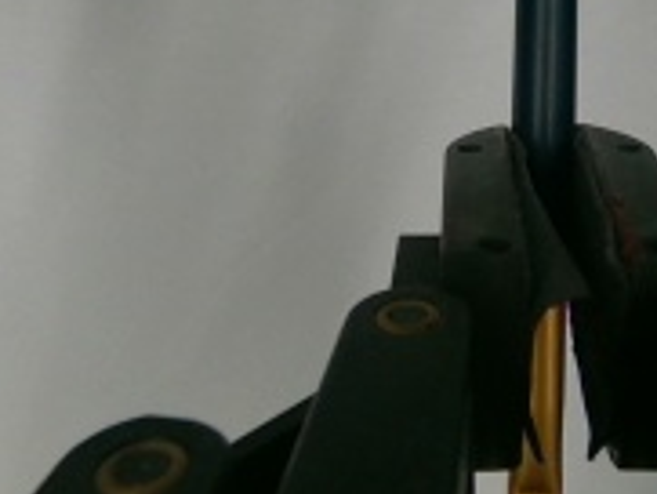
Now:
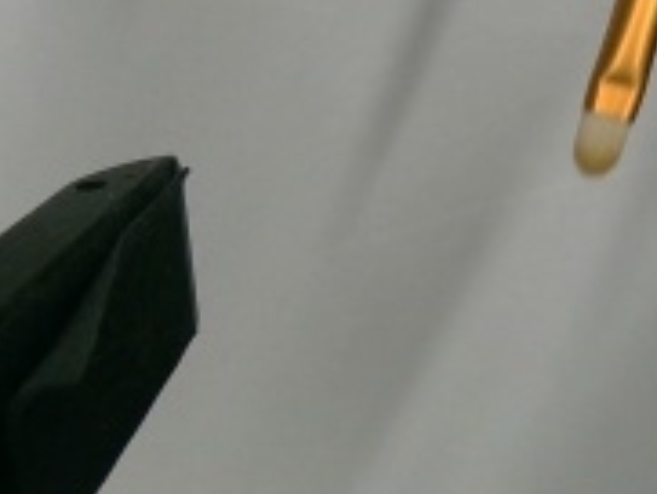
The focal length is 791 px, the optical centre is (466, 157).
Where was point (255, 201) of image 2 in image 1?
[265, 283]
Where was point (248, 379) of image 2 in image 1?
hidden
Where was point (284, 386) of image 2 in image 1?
hidden
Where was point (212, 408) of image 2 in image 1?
hidden
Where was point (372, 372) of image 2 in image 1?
hidden
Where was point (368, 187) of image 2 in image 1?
[364, 260]
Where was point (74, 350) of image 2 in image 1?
on the gripper
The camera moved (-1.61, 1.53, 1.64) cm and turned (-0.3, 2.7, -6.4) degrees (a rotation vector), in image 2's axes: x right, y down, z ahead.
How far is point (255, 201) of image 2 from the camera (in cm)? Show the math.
Same point in image 1: (265, 283)
Lens distortion: small
Without the rotation = (265, 283) rotated by (0.3, -2.7, 6.4) degrees = (212, 255)
Parallax in y = 255 - 201 = 54 px
Pixels from centre = 255 - 157 = 98 px
Depth = (focal length · move down - pixels from centre · move ahead) / parallax = (791 · 1.53 - 98 · 1.64) / 54 = (1210.23 - 160.72) / 54 = 1049.51 / 54 = 19.4 cm
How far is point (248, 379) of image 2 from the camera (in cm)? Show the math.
Same point in image 1: hidden, so can't triangulate
Depth by eye ≈ 20.7 cm
